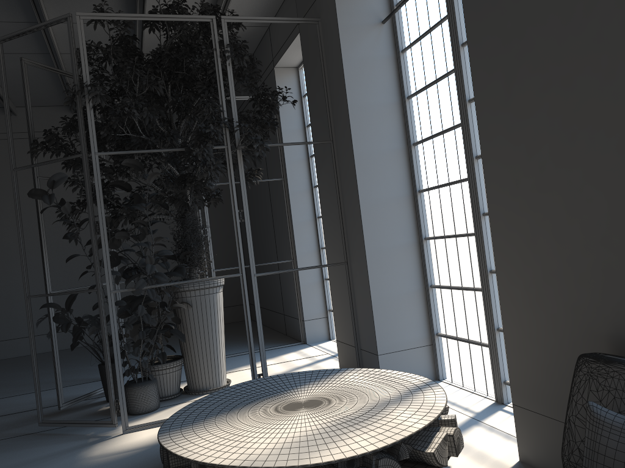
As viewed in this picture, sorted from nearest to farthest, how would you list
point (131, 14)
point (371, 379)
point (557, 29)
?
1. point (557, 29)
2. point (371, 379)
3. point (131, 14)

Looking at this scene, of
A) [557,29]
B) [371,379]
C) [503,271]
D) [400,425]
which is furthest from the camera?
[371,379]

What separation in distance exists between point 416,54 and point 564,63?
2.34 metres

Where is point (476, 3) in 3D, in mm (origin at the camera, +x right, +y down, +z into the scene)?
(888, -1246, 2920)

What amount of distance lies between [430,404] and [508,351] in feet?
1.71

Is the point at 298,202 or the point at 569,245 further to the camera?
the point at 298,202

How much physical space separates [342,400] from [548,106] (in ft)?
6.49

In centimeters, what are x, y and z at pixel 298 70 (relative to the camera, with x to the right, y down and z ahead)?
(-20, -225, 742)

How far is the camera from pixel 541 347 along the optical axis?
273 cm

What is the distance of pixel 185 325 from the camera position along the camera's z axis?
5269mm

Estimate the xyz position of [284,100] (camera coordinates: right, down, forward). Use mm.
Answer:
(-289, -1362, 5503)

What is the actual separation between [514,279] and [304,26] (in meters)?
3.67

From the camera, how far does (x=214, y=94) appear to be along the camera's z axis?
5.14 m

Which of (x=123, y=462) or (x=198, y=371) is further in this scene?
(x=198, y=371)

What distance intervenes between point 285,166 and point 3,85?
3.54 meters

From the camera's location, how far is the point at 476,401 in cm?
407

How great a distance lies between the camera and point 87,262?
382 inches

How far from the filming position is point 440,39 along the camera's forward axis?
4244mm

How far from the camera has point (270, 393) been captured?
3582mm

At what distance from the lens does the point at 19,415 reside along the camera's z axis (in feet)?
17.3

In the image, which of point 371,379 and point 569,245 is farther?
point 371,379

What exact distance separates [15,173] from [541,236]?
13.8 feet

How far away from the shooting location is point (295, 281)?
7355 millimetres
